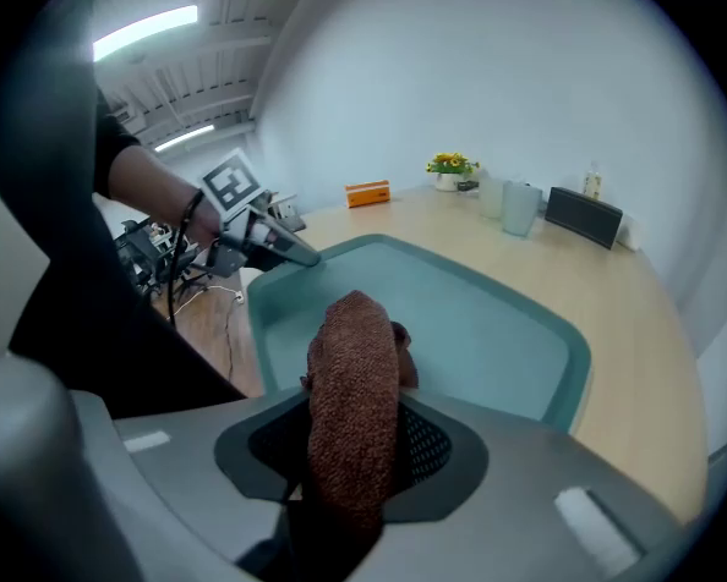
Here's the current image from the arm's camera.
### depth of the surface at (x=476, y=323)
163 mm

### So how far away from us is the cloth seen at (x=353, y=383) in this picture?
76 mm

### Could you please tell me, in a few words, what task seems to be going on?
Handling a brown cloth

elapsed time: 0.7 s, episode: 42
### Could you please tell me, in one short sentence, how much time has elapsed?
The elapsed time is 0.7 s.

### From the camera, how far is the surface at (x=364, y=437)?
64 mm

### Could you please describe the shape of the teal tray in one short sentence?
The tray is a shallow rectangle with rounded corners.

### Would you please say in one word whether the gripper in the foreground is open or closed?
Closed

